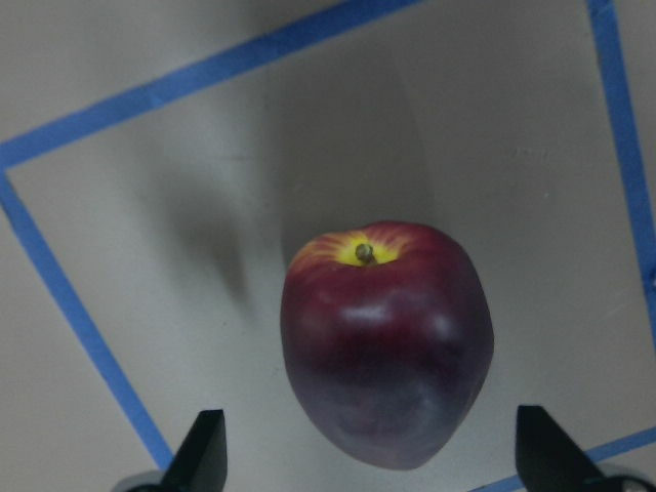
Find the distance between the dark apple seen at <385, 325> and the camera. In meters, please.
I'd say 0.154 meters.
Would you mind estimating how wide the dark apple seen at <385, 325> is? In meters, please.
About 0.082 meters across.
